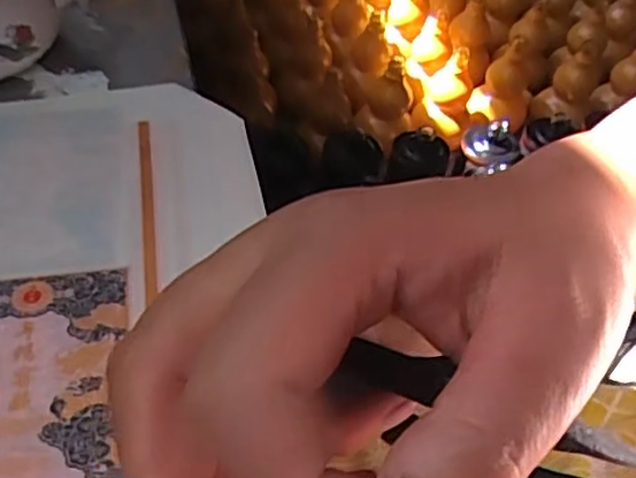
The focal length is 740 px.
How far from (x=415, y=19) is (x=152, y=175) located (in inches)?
40.39

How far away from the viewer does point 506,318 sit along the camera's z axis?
15.0 centimetres

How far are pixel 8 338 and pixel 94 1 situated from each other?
1.013 feet

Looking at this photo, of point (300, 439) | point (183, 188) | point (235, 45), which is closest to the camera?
point (300, 439)

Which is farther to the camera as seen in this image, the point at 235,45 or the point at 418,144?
the point at 235,45

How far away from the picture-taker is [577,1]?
1456 millimetres

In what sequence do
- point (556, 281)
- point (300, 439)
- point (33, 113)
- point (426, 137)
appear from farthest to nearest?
point (426, 137), point (33, 113), point (556, 281), point (300, 439)

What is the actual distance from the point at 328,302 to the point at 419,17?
4.272ft

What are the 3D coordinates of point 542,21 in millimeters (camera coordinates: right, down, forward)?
(374, -361, 1293)

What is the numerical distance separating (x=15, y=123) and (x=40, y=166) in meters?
0.05

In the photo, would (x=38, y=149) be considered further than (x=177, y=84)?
No

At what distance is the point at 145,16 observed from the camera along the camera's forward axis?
55.1cm

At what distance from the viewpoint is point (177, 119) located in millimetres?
466

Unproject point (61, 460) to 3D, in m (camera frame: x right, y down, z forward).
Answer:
(-0.110, 0.095, 0.308)

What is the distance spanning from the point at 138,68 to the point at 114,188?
121 mm

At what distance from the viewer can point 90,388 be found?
0.33 metres

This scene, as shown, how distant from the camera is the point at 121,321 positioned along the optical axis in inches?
14.21

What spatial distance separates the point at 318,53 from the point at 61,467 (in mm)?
1019

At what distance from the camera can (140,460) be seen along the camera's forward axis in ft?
0.47

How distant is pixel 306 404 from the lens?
0.13 metres

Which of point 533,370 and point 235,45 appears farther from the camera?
point 235,45

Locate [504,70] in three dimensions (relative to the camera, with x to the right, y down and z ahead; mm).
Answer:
(295, -264, 1218)

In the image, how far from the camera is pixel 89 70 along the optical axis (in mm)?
501
